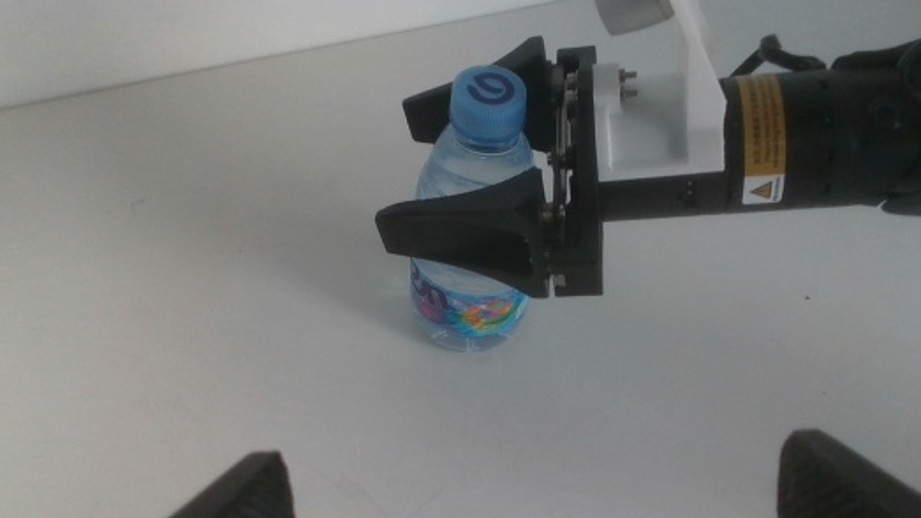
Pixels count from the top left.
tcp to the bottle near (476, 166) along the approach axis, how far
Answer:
Roughly 0.238 m.
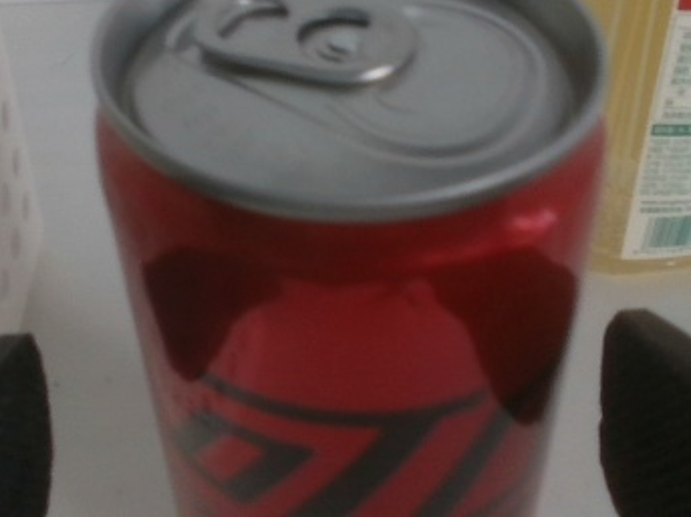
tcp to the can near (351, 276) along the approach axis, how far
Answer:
Roughly 0.060 m.
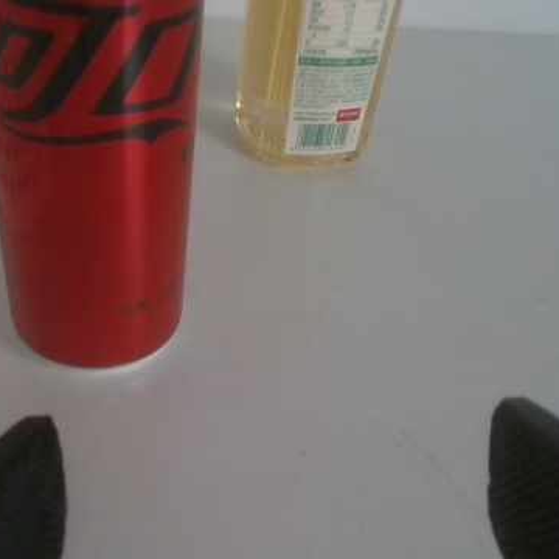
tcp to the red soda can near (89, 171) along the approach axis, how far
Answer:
Roughly 0.075 m.
